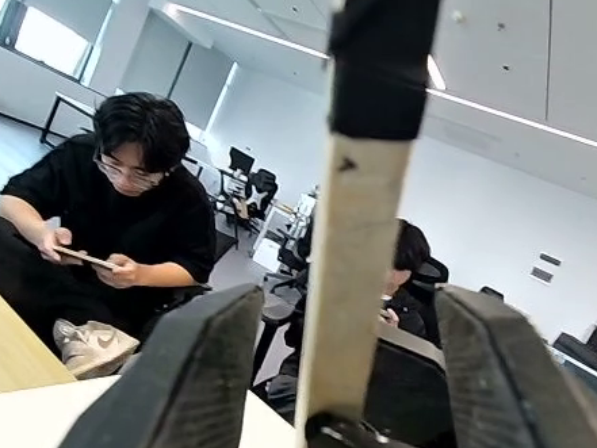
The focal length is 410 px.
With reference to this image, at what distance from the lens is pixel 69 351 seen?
96.6 centimetres

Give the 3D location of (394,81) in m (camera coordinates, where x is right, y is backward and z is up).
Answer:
(0.018, -0.076, 0.026)

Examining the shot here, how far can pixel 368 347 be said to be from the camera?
97 mm

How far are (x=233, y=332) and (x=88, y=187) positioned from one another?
1.232 metres

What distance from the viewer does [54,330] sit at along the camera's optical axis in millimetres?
1009

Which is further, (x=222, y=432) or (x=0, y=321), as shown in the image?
(x=0, y=321)

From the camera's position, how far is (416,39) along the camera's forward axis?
0.075 m

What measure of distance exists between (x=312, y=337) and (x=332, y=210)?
0.108ft

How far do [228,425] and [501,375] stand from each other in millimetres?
50

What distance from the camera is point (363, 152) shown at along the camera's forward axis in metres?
0.079

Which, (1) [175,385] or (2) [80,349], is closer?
(1) [175,385]

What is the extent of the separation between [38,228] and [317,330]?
115.7 cm

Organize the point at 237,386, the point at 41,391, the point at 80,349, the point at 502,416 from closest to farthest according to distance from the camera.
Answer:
1. the point at 502,416
2. the point at 237,386
3. the point at 41,391
4. the point at 80,349

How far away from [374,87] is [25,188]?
4.251 ft

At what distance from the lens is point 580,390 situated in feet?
0.176

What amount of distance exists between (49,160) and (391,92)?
1.331 m

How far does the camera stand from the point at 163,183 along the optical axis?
120.7 cm

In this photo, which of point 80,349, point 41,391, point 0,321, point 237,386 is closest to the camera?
point 237,386

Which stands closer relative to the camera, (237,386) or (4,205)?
(237,386)

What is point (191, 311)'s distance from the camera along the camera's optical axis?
0.078 meters

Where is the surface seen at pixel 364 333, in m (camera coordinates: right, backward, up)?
(0.016, -0.096, -0.026)

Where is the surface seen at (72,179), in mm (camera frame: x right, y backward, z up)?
(-598, -1183, 114)

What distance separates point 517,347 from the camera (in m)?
0.060
